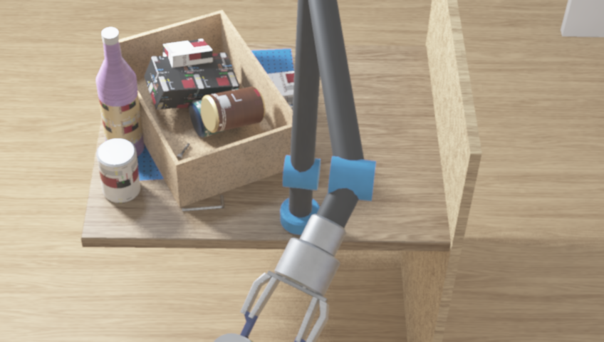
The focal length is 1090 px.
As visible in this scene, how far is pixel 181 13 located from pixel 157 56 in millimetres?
1401

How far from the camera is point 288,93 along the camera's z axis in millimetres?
2289

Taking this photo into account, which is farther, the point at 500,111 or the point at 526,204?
the point at 500,111

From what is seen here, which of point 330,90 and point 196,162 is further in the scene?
point 196,162

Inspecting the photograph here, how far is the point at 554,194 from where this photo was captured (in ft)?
10.102

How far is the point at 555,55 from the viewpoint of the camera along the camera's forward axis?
3488mm

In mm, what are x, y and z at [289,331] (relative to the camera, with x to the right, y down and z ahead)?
(-31, 405, 2742)

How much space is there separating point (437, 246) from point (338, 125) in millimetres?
591

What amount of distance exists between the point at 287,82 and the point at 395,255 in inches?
30.90

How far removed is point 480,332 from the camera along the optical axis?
275.5 cm

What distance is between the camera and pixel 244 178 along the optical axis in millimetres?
2137

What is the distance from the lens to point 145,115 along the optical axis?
2.122 metres

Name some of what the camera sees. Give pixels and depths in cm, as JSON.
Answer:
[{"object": "box", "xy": [188, 81], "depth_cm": 220.8}, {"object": "hex key", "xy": [206, 206], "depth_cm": 210.2}]

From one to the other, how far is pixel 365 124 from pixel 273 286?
804 mm

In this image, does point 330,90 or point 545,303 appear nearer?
point 330,90

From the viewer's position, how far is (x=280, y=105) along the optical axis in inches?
84.84

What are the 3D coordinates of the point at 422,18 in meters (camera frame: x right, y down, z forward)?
(0.399, -0.503, 3.595)

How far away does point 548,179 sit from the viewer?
10.235ft
